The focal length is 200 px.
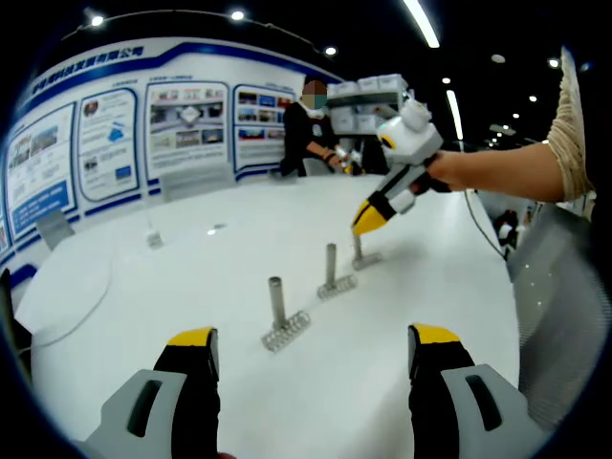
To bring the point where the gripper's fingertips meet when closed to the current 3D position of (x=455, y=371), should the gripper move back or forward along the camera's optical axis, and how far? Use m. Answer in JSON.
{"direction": "back", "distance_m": 0.063}

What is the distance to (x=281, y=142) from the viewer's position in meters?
2.473

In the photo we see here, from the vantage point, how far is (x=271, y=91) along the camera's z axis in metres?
2.102

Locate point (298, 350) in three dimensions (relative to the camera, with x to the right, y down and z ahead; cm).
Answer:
(-1.0, 10.4, 16.2)

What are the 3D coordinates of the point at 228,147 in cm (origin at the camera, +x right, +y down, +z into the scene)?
(-91.3, -97.4, 199.4)

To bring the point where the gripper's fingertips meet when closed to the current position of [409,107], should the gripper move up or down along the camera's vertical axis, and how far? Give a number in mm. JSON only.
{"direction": "up", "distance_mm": 215}

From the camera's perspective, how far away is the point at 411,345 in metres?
0.090

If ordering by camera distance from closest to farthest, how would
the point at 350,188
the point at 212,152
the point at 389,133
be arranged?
the point at 389,133, the point at 350,188, the point at 212,152

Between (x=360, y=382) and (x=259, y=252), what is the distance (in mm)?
262

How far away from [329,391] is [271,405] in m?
0.046

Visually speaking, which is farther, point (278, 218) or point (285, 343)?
point (278, 218)

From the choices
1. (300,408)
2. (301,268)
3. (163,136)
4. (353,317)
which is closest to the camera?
(300,408)

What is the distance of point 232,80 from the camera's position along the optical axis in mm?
1706

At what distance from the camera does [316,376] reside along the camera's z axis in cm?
13.6

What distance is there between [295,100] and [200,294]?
2.926 meters

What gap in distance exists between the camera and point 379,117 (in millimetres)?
2220

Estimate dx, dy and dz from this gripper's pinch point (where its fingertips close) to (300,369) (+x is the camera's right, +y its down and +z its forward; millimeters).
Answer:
(-11, 54, 27)

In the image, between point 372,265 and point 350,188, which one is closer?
point 372,265

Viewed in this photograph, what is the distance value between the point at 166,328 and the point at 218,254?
0.179 m

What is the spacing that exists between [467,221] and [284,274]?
60.2 cm

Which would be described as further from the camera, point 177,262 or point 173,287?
point 177,262

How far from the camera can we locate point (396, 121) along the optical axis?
214mm

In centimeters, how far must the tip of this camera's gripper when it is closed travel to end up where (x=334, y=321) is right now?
9.0

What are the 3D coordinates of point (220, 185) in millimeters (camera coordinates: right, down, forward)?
(-501, -279, 1039)

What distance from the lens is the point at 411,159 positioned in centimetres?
22.1

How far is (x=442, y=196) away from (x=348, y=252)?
33.96 inches

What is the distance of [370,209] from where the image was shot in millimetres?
261
